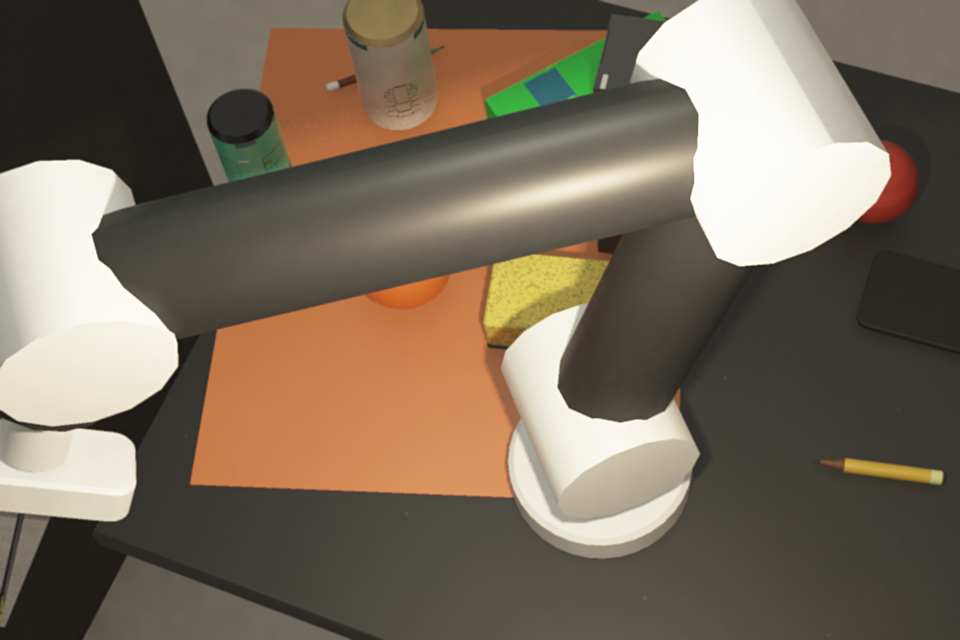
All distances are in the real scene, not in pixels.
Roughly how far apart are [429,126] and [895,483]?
49.4cm

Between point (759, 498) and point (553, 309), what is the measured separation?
0.212 metres

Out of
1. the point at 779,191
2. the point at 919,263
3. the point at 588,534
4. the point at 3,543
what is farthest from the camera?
the point at 919,263

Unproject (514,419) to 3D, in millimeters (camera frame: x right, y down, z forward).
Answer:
(27, 77, 1236)

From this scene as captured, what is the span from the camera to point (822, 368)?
1.237 meters

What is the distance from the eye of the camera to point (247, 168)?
1.253 m

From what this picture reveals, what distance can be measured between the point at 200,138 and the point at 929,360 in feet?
4.981

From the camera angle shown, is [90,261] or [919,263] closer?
[90,261]

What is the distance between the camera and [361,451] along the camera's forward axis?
1.233 metres

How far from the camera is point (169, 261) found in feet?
2.836

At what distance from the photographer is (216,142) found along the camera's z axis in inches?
48.63

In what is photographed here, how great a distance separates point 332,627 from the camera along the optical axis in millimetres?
1180

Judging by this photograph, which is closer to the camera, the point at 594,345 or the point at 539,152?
the point at 539,152

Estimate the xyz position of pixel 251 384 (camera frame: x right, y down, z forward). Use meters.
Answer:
(-0.182, 0.051, 1.269)

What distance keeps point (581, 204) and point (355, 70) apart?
525 millimetres

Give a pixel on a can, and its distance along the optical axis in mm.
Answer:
[391, 61], 1290 mm

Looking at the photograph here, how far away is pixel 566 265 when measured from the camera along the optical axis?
1.252 metres

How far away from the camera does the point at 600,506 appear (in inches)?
43.51
